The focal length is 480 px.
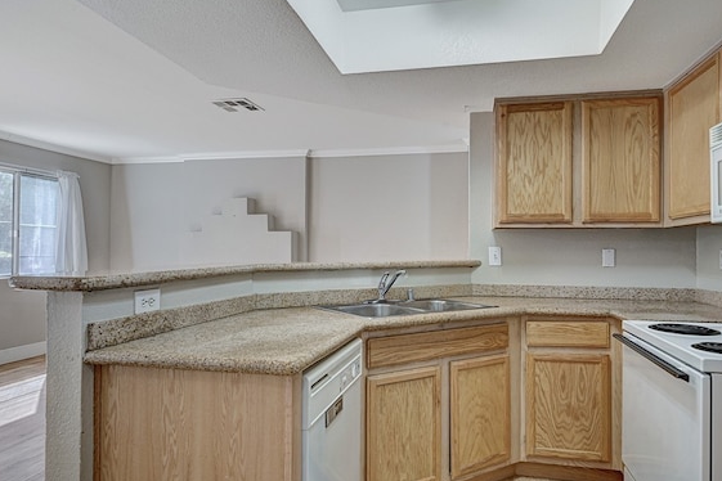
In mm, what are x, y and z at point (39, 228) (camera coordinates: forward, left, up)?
(5485, 3634, 136)

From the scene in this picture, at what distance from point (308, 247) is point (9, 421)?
10.8 feet

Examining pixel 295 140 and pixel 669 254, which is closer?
pixel 669 254

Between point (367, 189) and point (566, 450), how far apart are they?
3.87m

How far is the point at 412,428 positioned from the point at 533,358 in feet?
2.55

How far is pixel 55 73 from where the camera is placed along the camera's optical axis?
3.28 m

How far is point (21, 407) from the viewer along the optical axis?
3.55 meters

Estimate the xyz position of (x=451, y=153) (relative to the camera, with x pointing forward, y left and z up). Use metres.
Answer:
(5.56, -1.05, 1.01)

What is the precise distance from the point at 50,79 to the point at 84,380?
285 centimetres

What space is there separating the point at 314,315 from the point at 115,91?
105 inches

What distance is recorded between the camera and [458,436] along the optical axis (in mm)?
2212

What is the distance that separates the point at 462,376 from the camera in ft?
7.30

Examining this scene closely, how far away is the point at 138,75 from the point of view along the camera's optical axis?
10.8ft

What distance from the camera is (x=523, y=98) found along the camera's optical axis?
9.27ft

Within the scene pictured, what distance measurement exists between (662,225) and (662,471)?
1481mm

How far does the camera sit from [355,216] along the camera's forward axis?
5.77 metres

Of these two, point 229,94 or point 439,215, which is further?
point 439,215

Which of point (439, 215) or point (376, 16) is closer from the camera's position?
point (376, 16)

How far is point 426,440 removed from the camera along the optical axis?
6.93 feet

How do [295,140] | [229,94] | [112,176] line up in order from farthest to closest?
[112,176] > [295,140] > [229,94]

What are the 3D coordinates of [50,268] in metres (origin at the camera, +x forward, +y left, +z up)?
(5.66, 3.62, -0.32)

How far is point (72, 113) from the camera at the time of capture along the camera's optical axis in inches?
168

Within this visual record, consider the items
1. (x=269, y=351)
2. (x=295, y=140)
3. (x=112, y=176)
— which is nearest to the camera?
(x=269, y=351)
